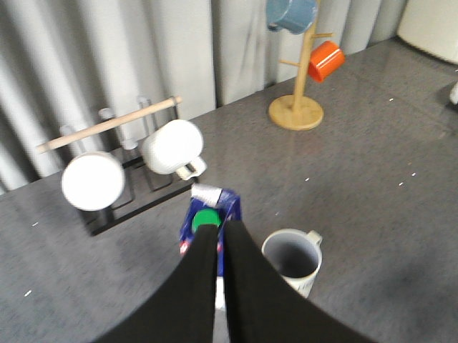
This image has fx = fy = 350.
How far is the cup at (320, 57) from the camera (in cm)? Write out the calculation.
Actual span ≈ 6.5 cm
Edge pixels: (314, 49), (333, 72)
Span in the image = √((333 − 314)² + (72 − 49)²) = 30 px
Depth = focal length × actual span ÷ span in the image = 350 × 6.5 ÷ 30 = 75.8 cm
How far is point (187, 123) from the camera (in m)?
0.607
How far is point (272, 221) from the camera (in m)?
0.656
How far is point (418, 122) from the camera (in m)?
0.832
